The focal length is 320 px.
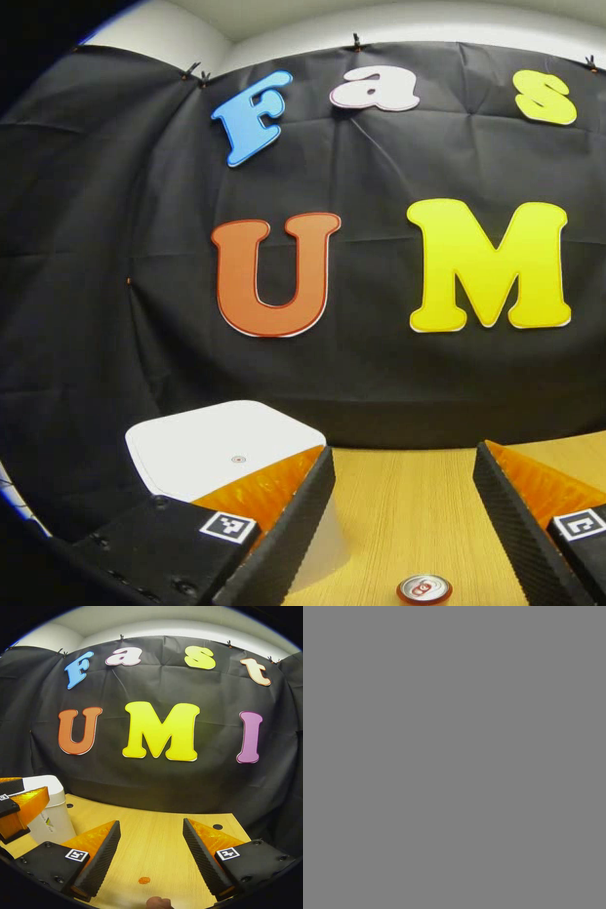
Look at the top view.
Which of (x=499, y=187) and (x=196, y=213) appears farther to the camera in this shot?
(x=196, y=213)

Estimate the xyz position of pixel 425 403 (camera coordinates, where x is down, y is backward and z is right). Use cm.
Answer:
(23.8, -57.5, 24.0)

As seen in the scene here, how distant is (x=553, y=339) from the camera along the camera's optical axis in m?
0.468

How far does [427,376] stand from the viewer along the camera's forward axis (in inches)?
22.54

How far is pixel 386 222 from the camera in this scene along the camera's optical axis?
0.623 metres

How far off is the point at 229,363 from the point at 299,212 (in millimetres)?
445

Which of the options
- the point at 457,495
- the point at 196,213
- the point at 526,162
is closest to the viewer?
the point at 457,495

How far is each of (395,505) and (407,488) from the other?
0.186 ft

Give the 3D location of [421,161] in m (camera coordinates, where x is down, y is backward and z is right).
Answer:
(-0.362, -0.591, 0.235)

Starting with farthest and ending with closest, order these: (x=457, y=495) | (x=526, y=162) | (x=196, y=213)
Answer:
1. (x=196, y=213)
2. (x=526, y=162)
3. (x=457, y=495)

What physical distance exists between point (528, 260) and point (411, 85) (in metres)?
0.636

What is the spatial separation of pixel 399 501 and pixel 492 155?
84.1 cm

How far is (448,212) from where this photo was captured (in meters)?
0.555

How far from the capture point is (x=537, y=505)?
0.059m

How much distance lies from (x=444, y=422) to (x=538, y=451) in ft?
0.775

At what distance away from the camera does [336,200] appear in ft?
2.265

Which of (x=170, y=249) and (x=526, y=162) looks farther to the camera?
(x=170, y=249)

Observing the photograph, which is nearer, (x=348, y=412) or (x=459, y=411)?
(x=459, y=411)

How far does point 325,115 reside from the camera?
0.723m

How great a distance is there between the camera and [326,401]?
67.4 cm

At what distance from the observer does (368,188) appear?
649 mm

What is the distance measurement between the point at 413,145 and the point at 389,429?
733mm

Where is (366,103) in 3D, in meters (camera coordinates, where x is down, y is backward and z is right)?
(-0.607, -0.668, 0.110)
